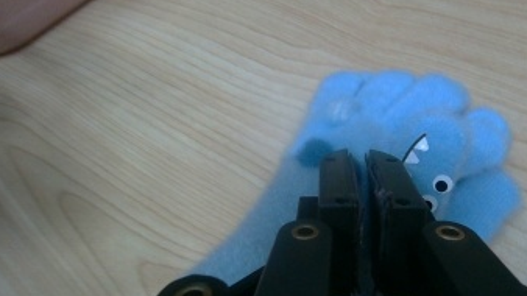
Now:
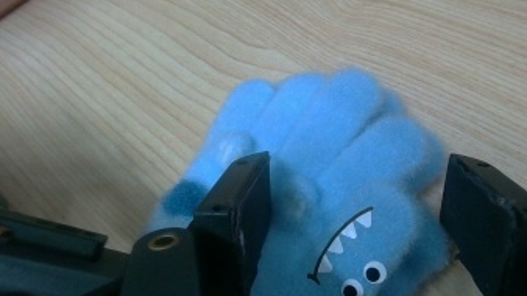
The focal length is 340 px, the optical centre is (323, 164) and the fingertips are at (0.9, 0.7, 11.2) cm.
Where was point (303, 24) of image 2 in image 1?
[340, 27]
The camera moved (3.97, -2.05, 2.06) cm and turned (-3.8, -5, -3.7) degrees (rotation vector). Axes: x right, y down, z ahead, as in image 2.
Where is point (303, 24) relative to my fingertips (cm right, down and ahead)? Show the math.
Match in image 1: (340, 27)
Lens distortion: small
Corrected for the turn = (340, 27) rotated by (3.8, 5, 3.7) degrees = (381, 1)
Shift in x = 381 - 303 = 78 px
Pixels from centre = 381 - 323 = 58 px
Depth = (focal length · move right - pixels from centre · move ahead) / shift = (340 · 3.97 - 58 · 2.06) / 78 = (1349.8 - 119.48) / 78 = 1230.32 / 78 = 15.8 cm
Right of the camera = (x - centre x) · depth / focal length = (303 - 323) · 15.8 / 340 = -0.9 cm
Down from the camera = (y - centre y) · depth / focal length = (24 - 164) · 15.8 / 340 = -6.5 cm
From the fingertips = (right, down, depth) - fingertips = (-0.9, -6.5, 15.8) - (0.9, 0.7, 11.2) = (-1.8, -7.2, 4.6) cm
Between the fingers? no
